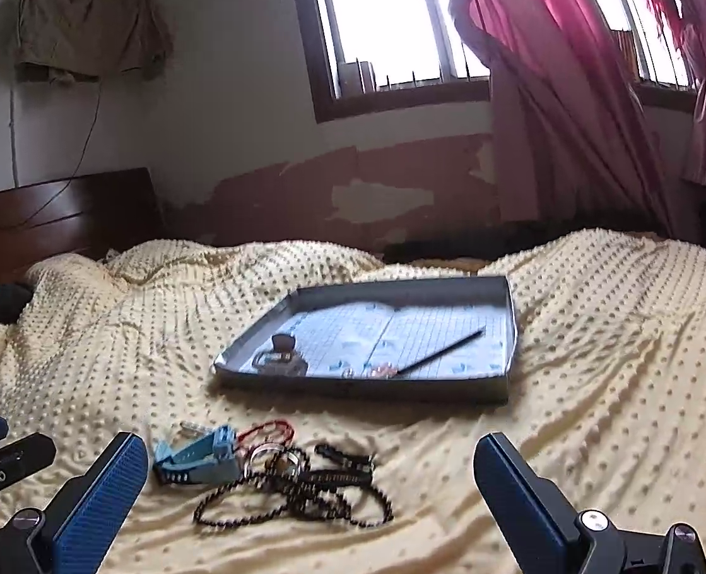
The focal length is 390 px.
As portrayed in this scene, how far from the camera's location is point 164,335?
21.99 inches

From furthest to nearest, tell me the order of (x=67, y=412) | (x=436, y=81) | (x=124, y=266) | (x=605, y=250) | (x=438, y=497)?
(x=436, y=81) > (x=124, y=266) > (x=605, y=250) > (x=67, y=412) > (x=438, y=497)

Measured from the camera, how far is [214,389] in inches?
17.26

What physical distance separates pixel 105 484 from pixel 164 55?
1986mm

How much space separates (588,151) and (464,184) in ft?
1.494

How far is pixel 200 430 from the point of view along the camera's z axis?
0.343 m

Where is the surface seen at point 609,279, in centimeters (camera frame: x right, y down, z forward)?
(37.8, -2.1, 47.9)

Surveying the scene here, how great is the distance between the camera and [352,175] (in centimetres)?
138.9

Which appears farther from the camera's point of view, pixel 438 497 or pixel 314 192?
pixel 314 192

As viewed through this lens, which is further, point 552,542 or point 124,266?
point 124,266

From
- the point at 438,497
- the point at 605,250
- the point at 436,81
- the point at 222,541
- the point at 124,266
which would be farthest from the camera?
the point at 436,81

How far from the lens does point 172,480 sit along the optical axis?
0.264m

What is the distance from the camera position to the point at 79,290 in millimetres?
757

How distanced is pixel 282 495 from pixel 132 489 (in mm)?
199

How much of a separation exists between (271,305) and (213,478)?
40.7cm

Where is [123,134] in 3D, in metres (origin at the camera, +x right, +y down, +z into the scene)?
(-1.022, -0.738, 1.467)

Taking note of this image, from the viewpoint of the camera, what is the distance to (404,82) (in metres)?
1.317

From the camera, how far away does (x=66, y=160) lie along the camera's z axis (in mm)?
1204

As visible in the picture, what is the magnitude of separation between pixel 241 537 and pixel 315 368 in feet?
0.875

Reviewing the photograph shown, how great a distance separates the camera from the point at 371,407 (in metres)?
0.368

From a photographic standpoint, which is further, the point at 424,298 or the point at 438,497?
the point at 424,298

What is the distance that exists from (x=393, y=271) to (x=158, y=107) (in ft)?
4.987

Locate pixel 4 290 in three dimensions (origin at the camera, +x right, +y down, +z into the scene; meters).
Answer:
(-0.827, -0.018, 0.653)
